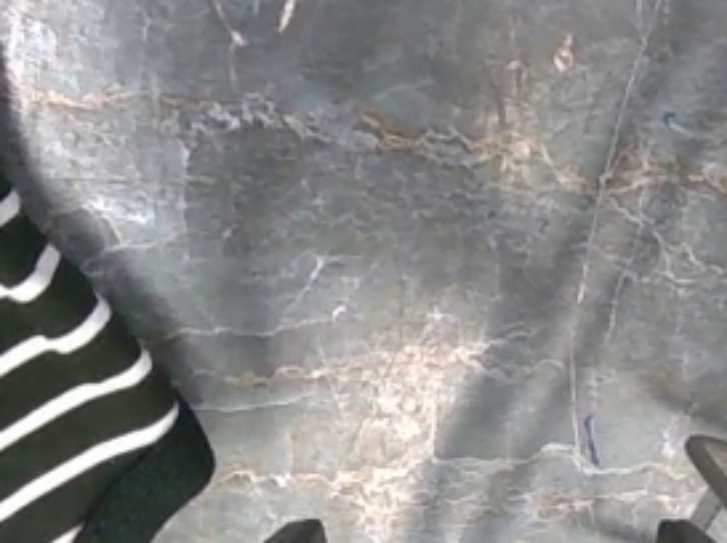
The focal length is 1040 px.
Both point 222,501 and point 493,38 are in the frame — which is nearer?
point 493,38

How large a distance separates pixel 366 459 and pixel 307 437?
0.01 m

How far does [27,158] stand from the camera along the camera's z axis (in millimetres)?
150

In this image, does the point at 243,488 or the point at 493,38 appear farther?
the point at 243,488

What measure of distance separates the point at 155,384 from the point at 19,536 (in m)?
0.03

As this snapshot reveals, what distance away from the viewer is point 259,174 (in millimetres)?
155

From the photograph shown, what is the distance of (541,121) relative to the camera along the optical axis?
156mm

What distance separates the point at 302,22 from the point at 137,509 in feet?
0.24

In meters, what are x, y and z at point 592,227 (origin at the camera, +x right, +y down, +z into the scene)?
(0.036, -0.007, 0.164)

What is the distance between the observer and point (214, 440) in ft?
0.56

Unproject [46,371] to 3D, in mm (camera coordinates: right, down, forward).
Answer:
(-43, 14, 150)

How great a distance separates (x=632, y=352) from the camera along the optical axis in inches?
6.83

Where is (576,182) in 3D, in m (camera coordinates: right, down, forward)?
(0.033, -0.014, 0.160)

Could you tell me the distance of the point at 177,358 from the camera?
16.5 centimetres

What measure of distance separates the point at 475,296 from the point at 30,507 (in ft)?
0.24

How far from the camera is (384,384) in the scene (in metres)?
0.17

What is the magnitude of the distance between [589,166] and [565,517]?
0.07 m

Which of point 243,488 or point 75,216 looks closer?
point 75,216

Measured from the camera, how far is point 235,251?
159 millimetres

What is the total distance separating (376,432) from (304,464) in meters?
0.01

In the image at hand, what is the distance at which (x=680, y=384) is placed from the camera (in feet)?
0.58
